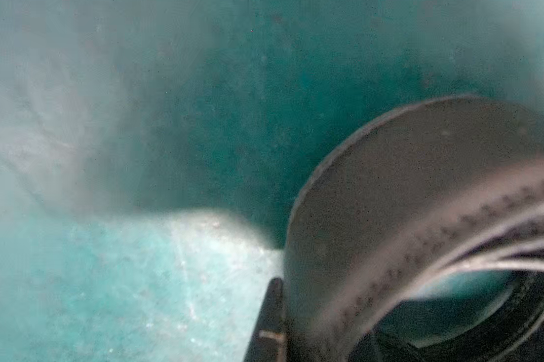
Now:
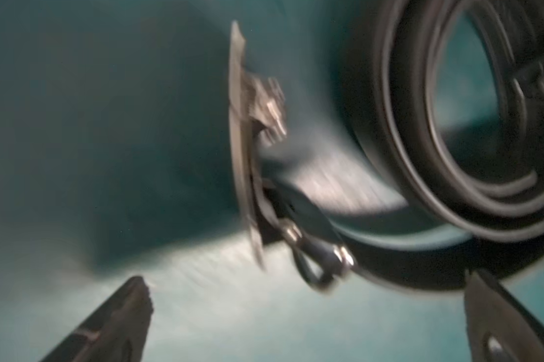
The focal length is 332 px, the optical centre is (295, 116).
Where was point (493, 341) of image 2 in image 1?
on the gripper
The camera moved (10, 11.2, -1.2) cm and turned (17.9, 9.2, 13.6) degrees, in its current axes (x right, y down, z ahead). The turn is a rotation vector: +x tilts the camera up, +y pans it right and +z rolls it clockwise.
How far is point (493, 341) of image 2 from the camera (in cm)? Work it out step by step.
Match in image 1: it moves with the camera, so can't triangulate
Depth by eye ≈ 8.3 cm
